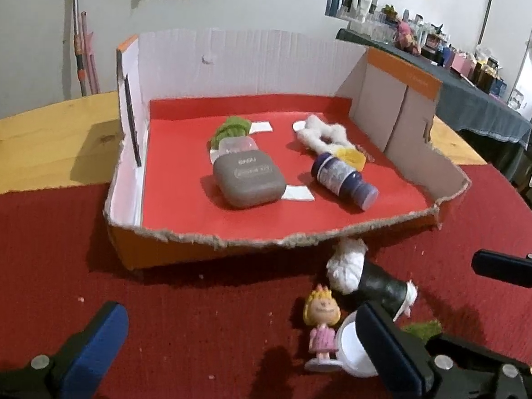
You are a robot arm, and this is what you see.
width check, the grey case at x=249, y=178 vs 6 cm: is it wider nope
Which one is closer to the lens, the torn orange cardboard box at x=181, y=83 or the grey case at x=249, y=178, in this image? the grey case
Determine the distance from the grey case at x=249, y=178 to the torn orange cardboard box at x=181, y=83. 15.9 cm
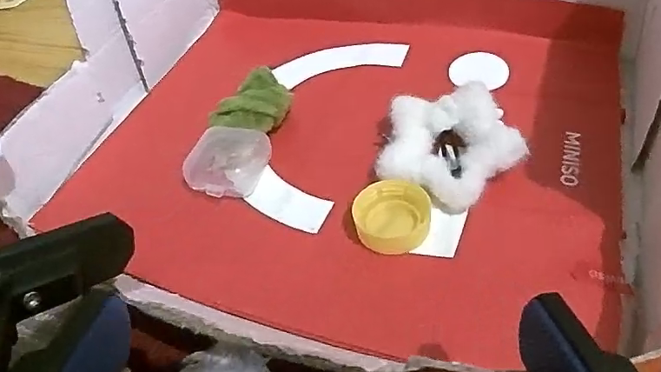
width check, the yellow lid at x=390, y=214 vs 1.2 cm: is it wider yep
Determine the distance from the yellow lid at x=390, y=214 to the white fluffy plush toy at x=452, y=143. 4.5 cm
